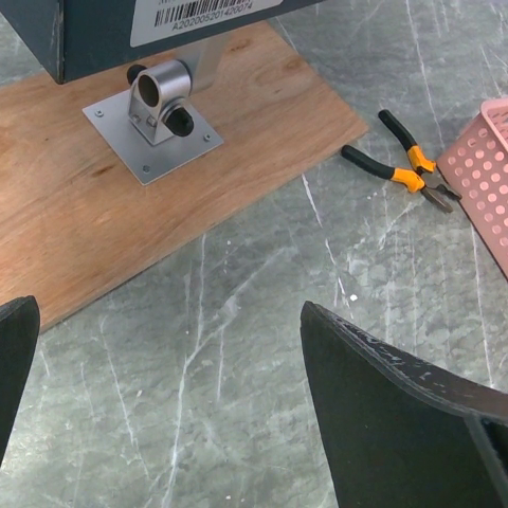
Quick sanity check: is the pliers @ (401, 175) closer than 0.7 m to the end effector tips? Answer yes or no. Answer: Yes.
